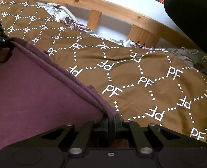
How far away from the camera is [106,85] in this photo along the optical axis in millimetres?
249

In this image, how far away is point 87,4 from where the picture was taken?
0.42 meters

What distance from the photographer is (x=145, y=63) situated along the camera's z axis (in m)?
0.26

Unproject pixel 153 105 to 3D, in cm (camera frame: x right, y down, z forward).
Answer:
(9.3, 4.1, 21.1)

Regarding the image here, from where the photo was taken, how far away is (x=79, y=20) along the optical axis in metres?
0.49

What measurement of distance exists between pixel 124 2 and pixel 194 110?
0.48 metres

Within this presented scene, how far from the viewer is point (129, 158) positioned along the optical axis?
0.161ft

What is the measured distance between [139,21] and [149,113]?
13.79 inches

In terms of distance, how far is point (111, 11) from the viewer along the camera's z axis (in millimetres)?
412

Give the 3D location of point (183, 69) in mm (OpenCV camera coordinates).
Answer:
(174, -33, 218)

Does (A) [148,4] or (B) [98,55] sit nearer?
(B) [98,55]

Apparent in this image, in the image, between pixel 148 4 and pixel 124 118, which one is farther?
pixel 148 4

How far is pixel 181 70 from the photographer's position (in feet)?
0.72

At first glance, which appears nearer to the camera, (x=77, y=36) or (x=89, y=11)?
(x=77, y=36)

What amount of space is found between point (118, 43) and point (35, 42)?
267mm

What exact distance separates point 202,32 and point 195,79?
10.2 centimetres

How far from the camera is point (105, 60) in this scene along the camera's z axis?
28.2 centimetres
